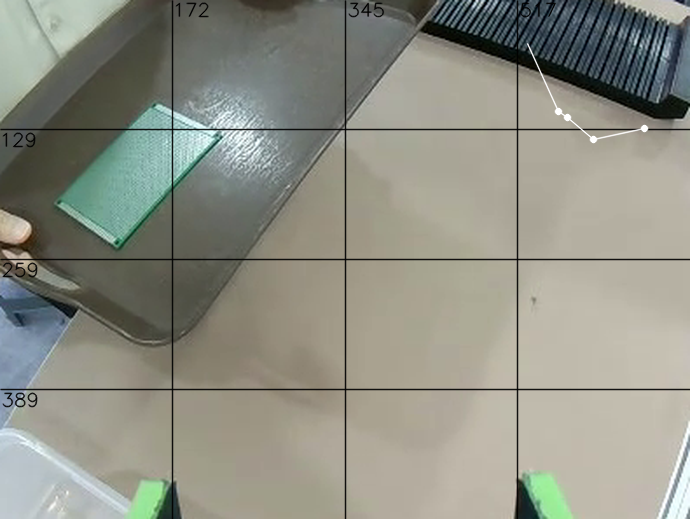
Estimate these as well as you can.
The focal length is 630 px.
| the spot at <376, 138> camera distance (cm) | 68.9 |
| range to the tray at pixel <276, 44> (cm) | 54.2 |
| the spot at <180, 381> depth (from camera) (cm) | 56.5 |
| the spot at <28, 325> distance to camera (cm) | 157.1 |
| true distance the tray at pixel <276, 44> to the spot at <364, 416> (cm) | 33.8 |
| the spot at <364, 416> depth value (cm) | 54.1 |
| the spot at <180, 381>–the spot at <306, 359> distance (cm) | 11.9 |
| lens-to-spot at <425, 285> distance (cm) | 60.0 |
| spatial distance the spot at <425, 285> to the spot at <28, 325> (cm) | 135.9 |
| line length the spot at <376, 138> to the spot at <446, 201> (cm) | 11.1 |
